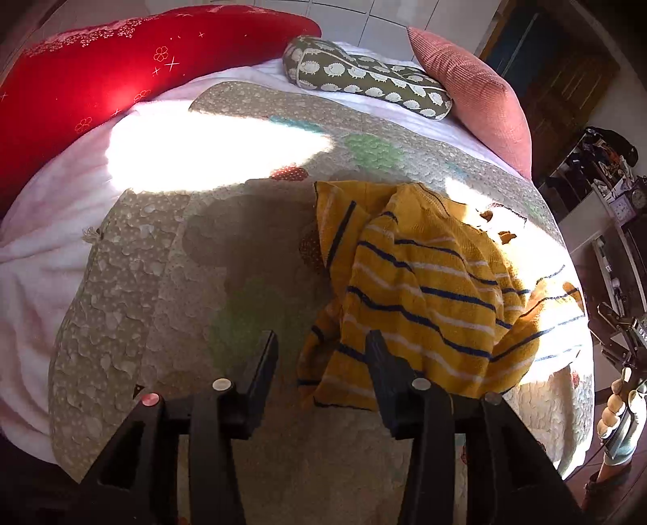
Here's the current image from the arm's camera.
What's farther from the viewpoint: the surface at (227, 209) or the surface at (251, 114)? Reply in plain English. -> Of the surface at (227, 209) and the surface at (251, 114), the one farther from the camera is the surface at (251, 114).
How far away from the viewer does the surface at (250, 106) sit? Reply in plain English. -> The range from the camera to the surface at (250, 106) is 12.8 in.
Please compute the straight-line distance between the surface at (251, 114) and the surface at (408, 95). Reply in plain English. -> The distance separating the surface at (251, 114) and the surface at (408, 95) is roughly 14.4 in.
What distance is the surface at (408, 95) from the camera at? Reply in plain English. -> The surface at (408, 95) sits 17.2 in from the camera.
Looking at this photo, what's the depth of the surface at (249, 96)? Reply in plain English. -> Measured from the camera, the surface at (249, 96) is 13.3 in away.
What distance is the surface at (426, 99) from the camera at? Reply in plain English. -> The surface at (426, 99) appears at a camera distance of 17.3 in.
